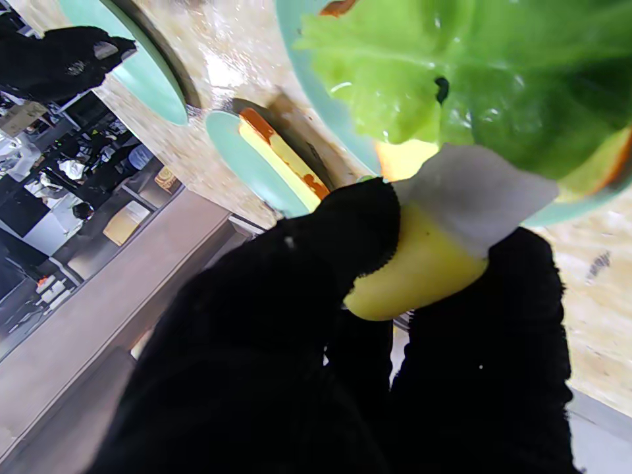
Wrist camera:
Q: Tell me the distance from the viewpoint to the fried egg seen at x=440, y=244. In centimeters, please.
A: 8.4 cm.
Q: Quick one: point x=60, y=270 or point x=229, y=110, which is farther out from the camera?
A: Point x=60, y=270.
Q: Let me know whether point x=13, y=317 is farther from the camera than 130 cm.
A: No.
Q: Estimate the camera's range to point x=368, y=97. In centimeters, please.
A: 17.1 cm.
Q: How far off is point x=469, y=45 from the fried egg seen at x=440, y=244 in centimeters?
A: 8.4 cm.
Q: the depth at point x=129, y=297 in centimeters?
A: 73.4 cm.
